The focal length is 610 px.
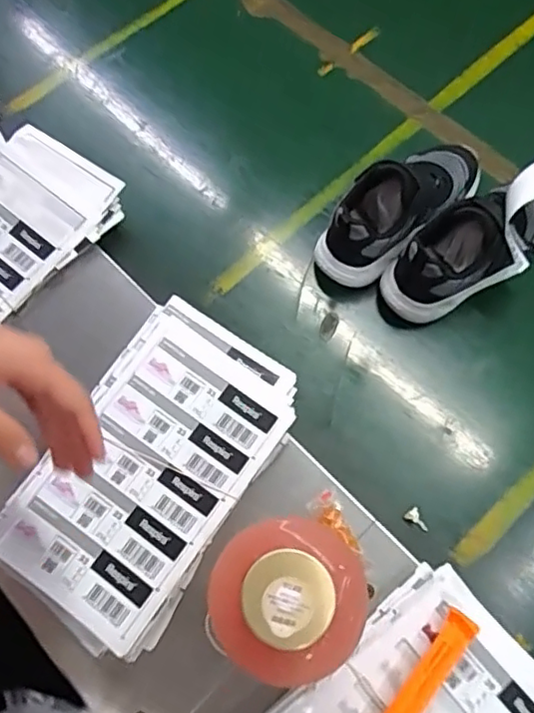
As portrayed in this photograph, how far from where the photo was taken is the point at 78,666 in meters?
0.481

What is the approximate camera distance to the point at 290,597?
34.8 centimetres

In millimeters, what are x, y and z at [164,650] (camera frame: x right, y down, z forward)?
(-84, 240, 487)

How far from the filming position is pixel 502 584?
525mm

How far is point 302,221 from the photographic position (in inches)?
26.35

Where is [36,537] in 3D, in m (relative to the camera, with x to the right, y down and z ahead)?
(-0.188, 0.147, 0.487)

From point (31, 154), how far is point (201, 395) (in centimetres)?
34.0

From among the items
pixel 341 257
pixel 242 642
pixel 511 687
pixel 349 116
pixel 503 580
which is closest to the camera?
pixel 242 642

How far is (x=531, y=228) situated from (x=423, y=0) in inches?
20.83

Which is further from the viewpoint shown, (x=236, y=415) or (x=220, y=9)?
(x=220, y=9)

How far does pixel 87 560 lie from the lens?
48.7cm

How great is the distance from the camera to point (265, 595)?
13.75 inches

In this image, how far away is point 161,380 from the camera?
535 mm

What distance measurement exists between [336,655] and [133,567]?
7.64 inches

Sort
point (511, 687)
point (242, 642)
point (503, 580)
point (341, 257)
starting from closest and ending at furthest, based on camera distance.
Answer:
point (242, 642), point (511, 687), point (503, 580), point (341, 257)

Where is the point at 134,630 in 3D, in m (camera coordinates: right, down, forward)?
(-0.103, 0.213, 0.465)

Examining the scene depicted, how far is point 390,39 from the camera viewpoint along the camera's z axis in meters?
0.993

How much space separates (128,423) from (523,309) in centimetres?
40.9

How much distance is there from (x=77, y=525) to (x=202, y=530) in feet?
0.337

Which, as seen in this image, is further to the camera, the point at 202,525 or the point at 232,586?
the point at 202,525

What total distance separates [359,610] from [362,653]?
0.116m

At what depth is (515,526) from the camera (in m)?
0.543

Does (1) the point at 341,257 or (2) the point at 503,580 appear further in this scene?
(1) the point at 341,257
